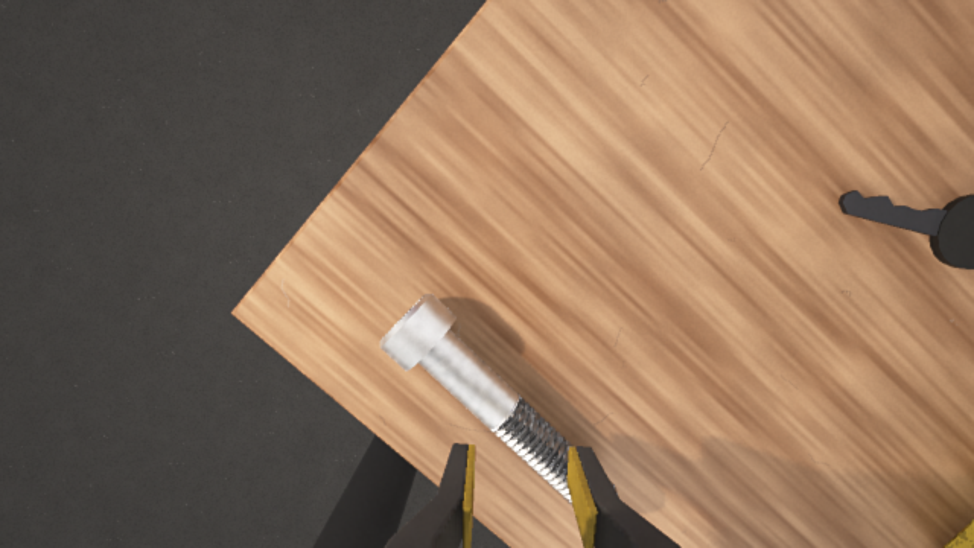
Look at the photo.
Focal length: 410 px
how much up/down does the arm need to go, in the gripper's frame, to face the key straight on
up by 64mm
displacement to the bolt, fingertip origin, gripper axes
left by 13mm; up by 11mm; forward by 23mm
Is the key positioned to the left or right of the gripper in this frame?
right
How much should the claw move across and up or down to aim at point (478,145)?
left by 13mm; up by 90mm
